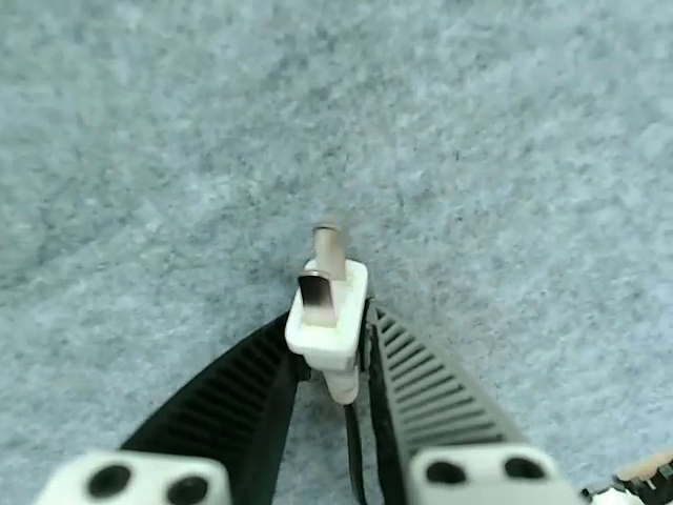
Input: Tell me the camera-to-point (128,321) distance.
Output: 0.101 meters
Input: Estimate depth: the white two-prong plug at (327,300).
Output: 0.101 meters
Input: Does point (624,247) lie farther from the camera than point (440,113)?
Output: yes
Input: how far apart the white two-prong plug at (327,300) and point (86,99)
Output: 0.057 meters
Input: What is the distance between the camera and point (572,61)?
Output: 0.090 meters
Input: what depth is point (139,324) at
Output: 0.102 meters
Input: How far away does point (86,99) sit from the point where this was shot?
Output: 0.074 meters
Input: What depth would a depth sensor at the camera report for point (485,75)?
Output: 0.087 meters
